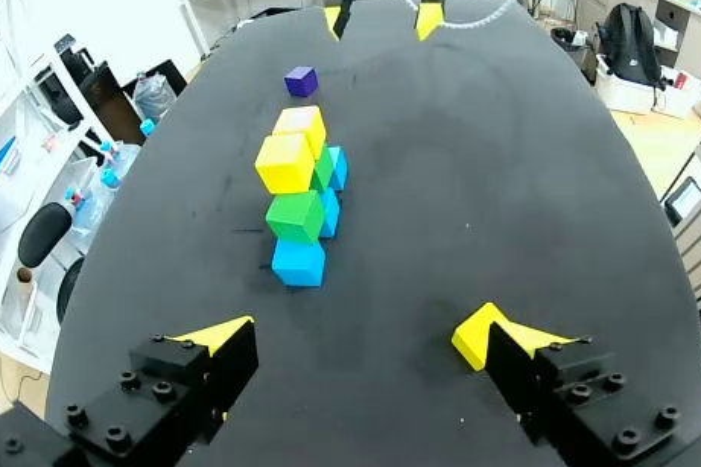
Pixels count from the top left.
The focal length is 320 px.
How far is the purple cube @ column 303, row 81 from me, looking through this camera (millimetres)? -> The depth is 388 millimetres.
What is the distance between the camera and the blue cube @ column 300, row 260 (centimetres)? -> About 22.5 centimetres.
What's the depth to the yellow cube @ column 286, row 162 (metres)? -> It's roughly 0.204 metres from the lens.
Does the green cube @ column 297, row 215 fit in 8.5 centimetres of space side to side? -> yes
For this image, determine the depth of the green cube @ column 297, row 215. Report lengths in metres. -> Approximately 0.214 metres.
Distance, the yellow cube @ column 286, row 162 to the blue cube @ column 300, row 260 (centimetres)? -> Around 7.1 centimetres.
